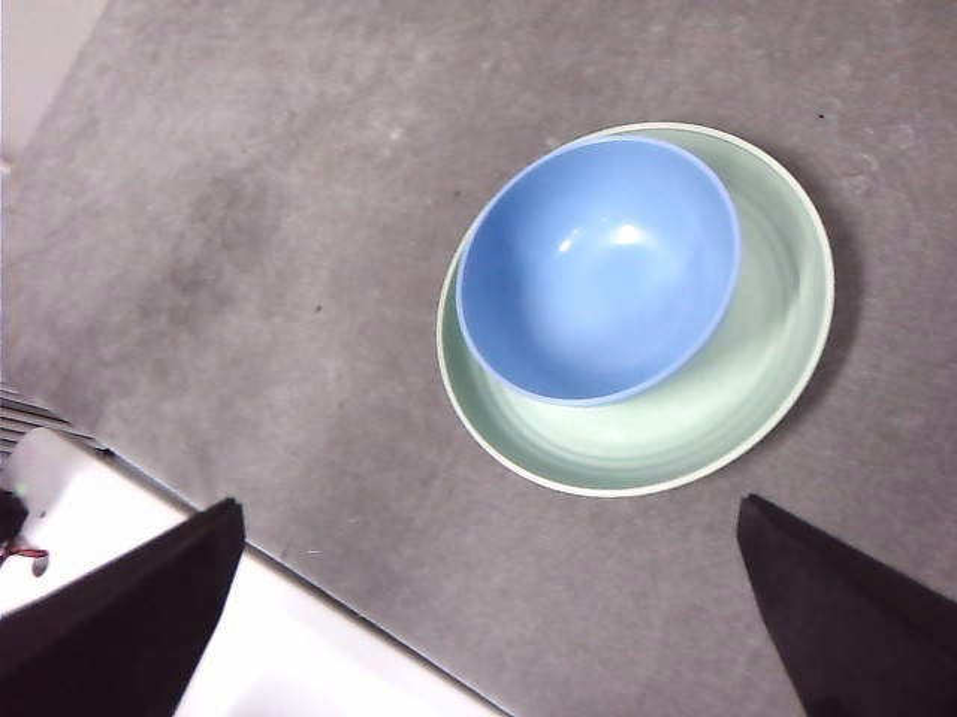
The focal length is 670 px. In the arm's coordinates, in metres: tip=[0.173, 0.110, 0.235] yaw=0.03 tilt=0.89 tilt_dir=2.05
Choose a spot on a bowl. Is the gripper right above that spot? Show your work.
Bowl: pixel (598, 268)
Where the gripper would land: (718, 597)
Error right in the image ~ -0.041 m
Error up in the image ~ 0.171 m
Image right, in the arm's axes = (cos(yaw), sin(yaw)) = (cos(0.03), sin(0.03)) = (1.000, 0.030)
Image up, in the arm's axes = (-sin(yaw), cos(yaw)) = (-0.030, 1.000)
Move = error right * image right + error up * image up = -0.041 * (1.000, 0.030) + 0.171 * (-0.030, 1.000) = (-0.046, 0.170) m
Goal = tip + move = (0.173, 0.110) + (-0.046, 0.170) = (0.127, 0.280) m
Length of the move = sqrt((-0.046)**2 + 0.170**2) = 0.176 m
Lined up (within 0.02 m)? 0.176 >= 0.02, so no
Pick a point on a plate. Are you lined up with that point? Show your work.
Plate: pixel (748, 389)
Where the gripper would land: (718, 597)
Error right in the image ~ 0.026 m
Error up in the image ~ 0.090 m
Image right, in the arm's axes = (cos(yaw), sin(yaw)) = (cos(0.03), sin(0.03)) = (1.000, 0.030)
Image up, in the arm's axes = (-sin(yaw), cos(yaw)) = (-0.030, 1.000)
Move = error right * image right + error up * image up = 0.026 * (1.000, 0.030) + 0.090 * (-0.030, 1.000) = (0.023, 0.091) m
Goal = tip + move = (0.173, 0.110) + (0.023, 0.091) = (0.196, 0.201) m
Length of the move = sqrt(0.023**2 + 0.091**2) = 0.094 m
Lined up (within 0.02 m)? 0.094 >= 0.02, so no
